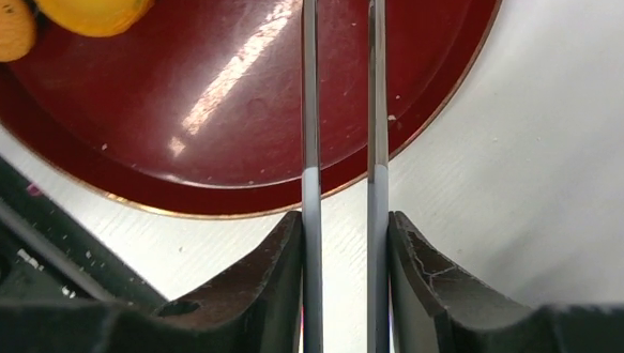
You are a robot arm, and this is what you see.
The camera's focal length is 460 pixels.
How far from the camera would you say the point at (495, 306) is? 71 millimetres.
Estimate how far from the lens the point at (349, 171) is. 243 millimetres.
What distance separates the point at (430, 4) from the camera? 231 millimetres.
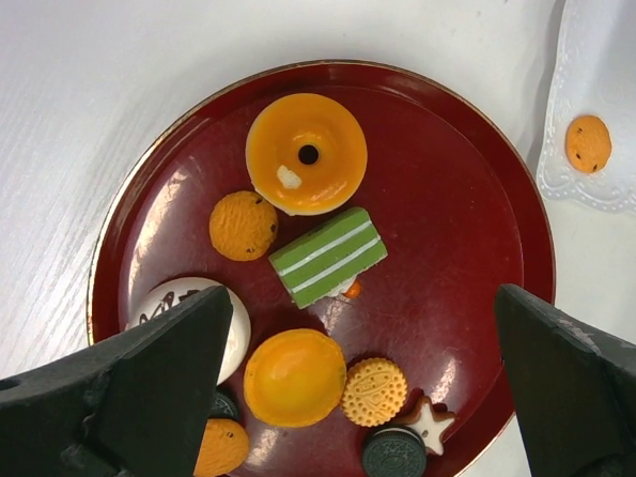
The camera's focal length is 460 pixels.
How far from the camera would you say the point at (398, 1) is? 298 millimetres.
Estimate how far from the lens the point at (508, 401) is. 329 millimetres.
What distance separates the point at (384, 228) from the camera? 312 millimetres.
